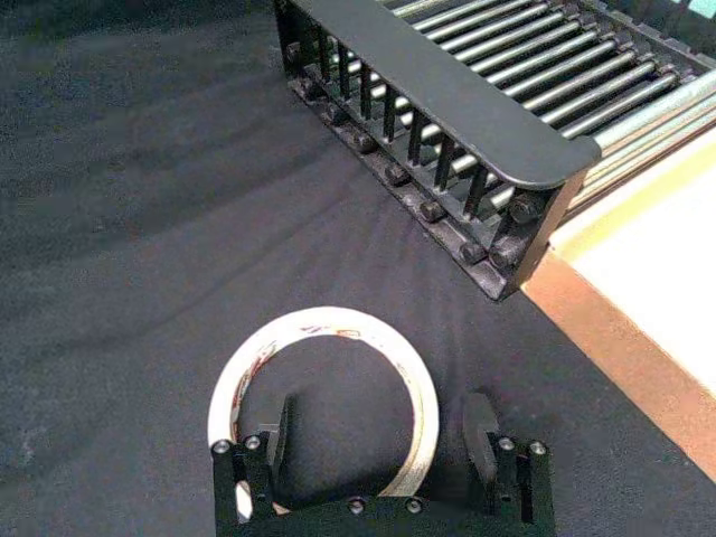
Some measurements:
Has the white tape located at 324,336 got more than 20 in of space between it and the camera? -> No
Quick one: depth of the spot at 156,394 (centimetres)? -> 19.2 cm
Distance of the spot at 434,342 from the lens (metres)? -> 0.203 m
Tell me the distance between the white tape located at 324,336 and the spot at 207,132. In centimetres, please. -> 16.8 cm
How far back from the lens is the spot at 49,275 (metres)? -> 0.228 m
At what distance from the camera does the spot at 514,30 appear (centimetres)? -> 32.2 cm
